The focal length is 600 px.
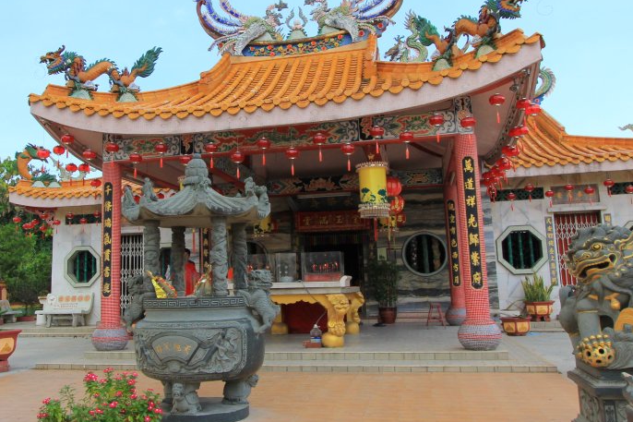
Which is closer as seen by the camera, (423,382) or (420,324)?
(423,382)

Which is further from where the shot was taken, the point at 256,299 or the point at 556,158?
the point at 556,158

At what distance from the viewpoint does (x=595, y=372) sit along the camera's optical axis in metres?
4.25

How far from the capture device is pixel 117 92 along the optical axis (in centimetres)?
949

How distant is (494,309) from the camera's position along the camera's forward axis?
1241 centimetres

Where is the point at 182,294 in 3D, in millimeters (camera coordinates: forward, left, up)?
(5924, 1343, -824)

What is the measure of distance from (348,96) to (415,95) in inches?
34.9

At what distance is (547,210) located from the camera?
12732mm

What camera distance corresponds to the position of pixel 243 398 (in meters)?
5.49

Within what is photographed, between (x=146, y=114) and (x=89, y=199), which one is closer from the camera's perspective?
(x=146, y=114)

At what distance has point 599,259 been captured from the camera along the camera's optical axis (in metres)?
4.27

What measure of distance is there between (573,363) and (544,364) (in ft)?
2.40

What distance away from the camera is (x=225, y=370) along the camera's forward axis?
16.6ft

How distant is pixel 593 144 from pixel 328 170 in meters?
5.50

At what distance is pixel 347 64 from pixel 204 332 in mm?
6757

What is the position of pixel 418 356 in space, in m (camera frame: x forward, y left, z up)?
(8.01, -1.28, -1.86)

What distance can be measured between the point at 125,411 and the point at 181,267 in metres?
2.65

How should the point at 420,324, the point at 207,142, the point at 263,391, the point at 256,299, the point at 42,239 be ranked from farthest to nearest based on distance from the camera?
the point at 42,239
the point at 420,324
the point at 207,142
the point at 263,391
the point at 256,299

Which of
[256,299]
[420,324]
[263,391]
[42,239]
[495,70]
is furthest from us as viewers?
[42,239]

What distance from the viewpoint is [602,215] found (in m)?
12.6

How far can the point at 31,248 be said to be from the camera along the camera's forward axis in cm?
2003

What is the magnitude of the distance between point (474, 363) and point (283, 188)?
6210 mm

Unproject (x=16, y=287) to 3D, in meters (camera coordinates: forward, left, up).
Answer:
(19.56, 10.18, -2.61)
